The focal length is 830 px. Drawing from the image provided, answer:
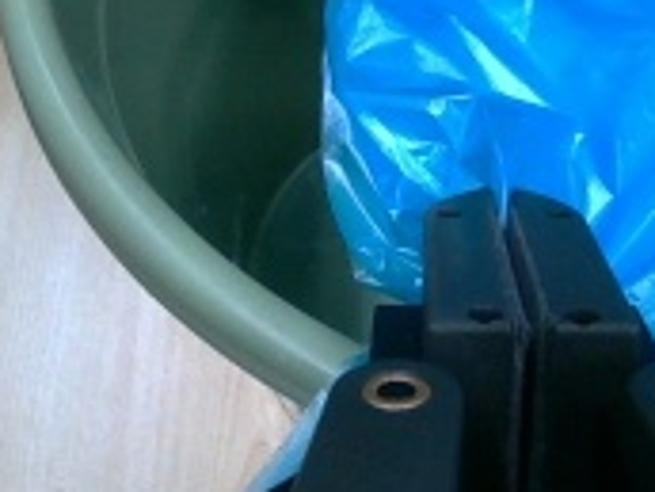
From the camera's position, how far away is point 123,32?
0.603 ft

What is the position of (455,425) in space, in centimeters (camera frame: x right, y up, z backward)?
(1.1, -1.5, -6.8)

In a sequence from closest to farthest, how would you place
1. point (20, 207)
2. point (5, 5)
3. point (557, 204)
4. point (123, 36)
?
point (557, 204)
point (5, 5)
point (123, 36)
point (20, 207)

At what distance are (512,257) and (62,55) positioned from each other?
0.077m

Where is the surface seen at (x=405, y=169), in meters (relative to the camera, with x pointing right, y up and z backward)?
(0.013, 0.013, -0.139)

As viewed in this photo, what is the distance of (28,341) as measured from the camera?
321 mm

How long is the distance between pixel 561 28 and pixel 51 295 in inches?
9.32

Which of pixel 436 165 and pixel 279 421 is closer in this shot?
pixel 436 165

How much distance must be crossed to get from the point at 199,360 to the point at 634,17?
213 millimetres

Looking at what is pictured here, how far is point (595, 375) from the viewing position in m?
0.077

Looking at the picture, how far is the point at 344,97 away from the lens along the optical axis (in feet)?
0.490

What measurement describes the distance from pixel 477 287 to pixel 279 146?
24.1cm

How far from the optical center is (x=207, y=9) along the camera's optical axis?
23.3 centimetres

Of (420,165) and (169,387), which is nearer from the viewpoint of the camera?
(420,165)

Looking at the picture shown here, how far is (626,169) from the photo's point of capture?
0.133m

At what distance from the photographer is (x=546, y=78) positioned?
0.148m

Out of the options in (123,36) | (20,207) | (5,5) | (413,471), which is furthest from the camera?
(20,207)

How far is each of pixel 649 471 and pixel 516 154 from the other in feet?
0.264

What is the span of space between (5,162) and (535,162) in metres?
0.274

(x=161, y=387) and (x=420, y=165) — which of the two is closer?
(x=420, y=165)

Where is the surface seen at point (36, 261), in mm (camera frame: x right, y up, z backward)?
(-112, -6, -335)

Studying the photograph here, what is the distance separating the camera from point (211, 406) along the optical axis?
0.310 m

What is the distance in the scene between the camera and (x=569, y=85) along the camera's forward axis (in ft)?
0.481
